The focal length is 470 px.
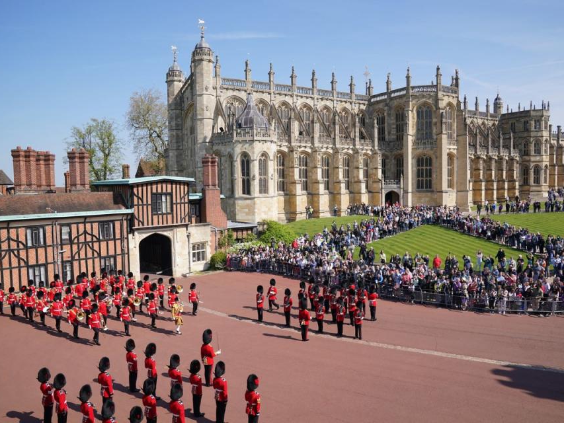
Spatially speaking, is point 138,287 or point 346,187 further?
point 346,187

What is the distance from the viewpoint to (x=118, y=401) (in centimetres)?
1193

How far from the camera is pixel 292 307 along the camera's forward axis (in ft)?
68.0

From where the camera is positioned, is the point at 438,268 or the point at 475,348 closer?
the point at 475,348

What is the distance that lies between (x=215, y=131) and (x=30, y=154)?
61.2 feet

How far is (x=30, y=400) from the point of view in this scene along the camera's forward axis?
12176mm

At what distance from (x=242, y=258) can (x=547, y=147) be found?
2139 inches

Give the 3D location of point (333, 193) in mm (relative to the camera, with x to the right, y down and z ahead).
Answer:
(5513, -1946, 50017)

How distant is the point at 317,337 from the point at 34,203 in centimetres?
1650

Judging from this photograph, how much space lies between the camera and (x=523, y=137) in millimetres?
65191

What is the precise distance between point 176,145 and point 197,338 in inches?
1382

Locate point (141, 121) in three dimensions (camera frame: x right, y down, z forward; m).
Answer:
(-16.75, -10.79, 56.29)

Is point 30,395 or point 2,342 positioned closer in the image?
point 30,395

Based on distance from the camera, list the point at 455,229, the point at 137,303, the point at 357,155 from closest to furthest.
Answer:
the point at 137,303
the point at 455,229
the point at 357,155

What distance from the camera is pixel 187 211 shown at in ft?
96.3

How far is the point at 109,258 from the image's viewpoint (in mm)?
25925

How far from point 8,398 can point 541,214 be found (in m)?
42.9

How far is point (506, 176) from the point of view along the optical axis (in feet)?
198

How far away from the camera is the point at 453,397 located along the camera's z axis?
11.4 metres

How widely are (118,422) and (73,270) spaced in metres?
15.4

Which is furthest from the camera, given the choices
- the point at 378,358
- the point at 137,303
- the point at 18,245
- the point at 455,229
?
the point at 455,229

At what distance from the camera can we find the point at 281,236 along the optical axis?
112 ft

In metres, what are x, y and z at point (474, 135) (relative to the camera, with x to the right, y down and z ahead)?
(25.41, -10.00, 61.53)
